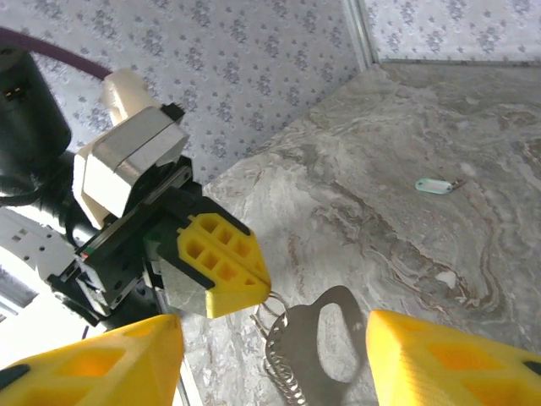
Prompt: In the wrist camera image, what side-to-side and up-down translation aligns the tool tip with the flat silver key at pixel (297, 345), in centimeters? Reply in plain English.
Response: In the plane perpendicular to the gripper's axis, the tool must move to align with the flat silver key at pixel (297, 345) by 2.9 cm to the right and 22.7 cm down.

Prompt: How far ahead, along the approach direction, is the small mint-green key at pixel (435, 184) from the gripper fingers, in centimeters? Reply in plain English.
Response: The remaining forward travel before the fingers are even with the small mint-green key at pixel (435, 184) is 34.6 cm.

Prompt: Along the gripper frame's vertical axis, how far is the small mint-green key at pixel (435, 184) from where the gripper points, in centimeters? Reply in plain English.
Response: The TCP, moving up or down in the tool frame to center on the small mint-green key at pixel (435, 184), needs to go 9.6 cm down.

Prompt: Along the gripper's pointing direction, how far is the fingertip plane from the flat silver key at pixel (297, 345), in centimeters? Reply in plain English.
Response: Projected onto the approach axis, the distance from the fingertips to the flat silver key at pixel (297, 345) comes to 19.4 cm.

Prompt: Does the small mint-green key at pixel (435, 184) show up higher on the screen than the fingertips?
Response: Yes.

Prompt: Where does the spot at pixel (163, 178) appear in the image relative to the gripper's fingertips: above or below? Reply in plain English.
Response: The spot at pixel (163, 178) appears above the gripper's fingertips in the image.

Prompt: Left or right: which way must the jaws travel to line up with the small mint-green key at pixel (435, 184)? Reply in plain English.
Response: Compared with the jaws, the small mint-green key at pixel (435, 184) is off to the right.

